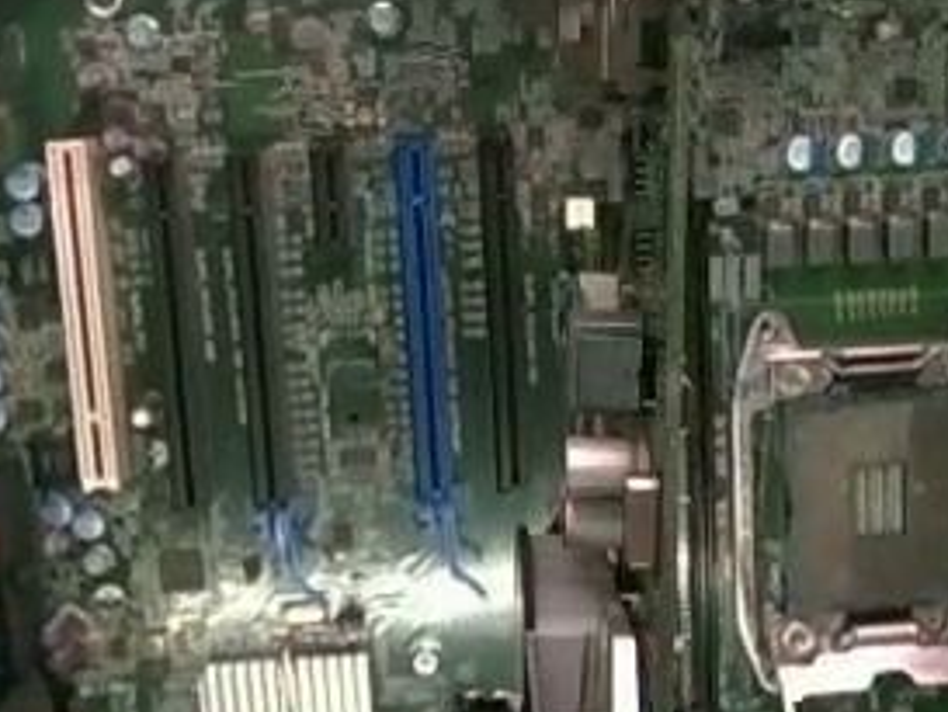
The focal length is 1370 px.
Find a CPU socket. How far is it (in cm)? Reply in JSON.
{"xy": [883, 540], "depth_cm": 36.0}
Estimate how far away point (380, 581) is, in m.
0.354
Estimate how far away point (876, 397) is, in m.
0.354
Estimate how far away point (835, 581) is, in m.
0.361
